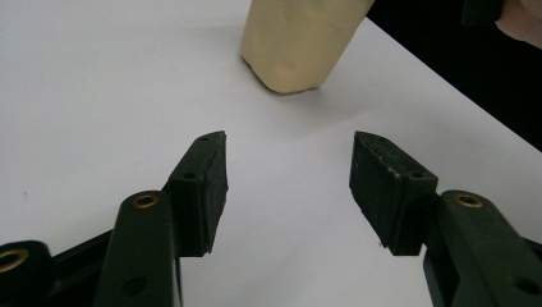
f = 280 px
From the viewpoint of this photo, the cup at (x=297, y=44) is 0.24 m away.
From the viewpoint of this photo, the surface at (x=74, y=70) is 0.22 m away.
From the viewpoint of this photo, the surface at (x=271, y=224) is 0.19 m away.
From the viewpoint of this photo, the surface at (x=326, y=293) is 0.17 m away.
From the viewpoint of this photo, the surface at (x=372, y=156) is 0.09 m away.
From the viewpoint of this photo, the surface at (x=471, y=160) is 0.33 m away.
